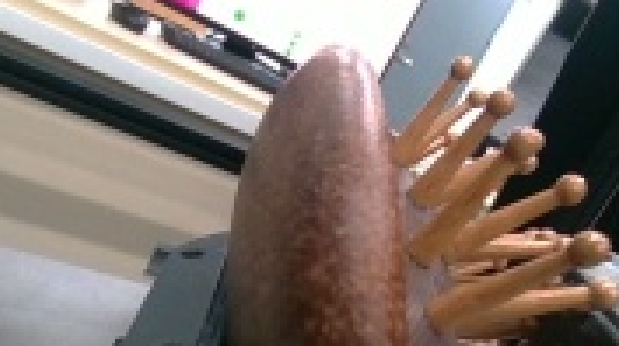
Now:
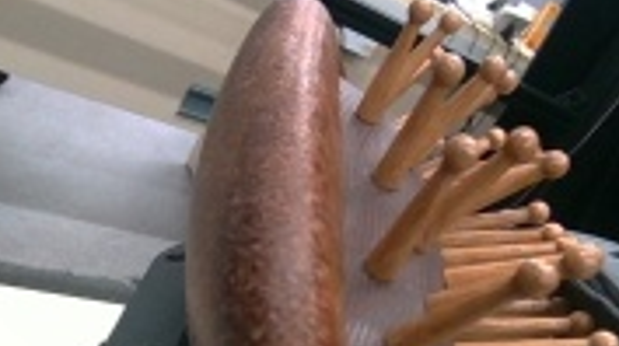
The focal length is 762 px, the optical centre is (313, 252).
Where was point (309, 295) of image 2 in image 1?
moved
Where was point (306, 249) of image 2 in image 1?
moved
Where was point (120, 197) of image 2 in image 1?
out of view
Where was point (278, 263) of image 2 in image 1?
moved
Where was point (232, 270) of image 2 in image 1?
on the gripper
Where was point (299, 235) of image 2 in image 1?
moved
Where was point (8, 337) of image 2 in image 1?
out of view
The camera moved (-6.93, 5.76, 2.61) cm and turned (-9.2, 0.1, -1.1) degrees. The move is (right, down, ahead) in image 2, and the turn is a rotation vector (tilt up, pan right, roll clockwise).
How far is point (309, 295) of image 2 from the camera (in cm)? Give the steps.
Match in image 1: it moved, so can't triangulate
Depth ≈ 6.8 cm
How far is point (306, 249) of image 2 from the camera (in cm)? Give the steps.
Match in image 1: it moved, so can't triangulate
Depth ≈ 7.0 cm
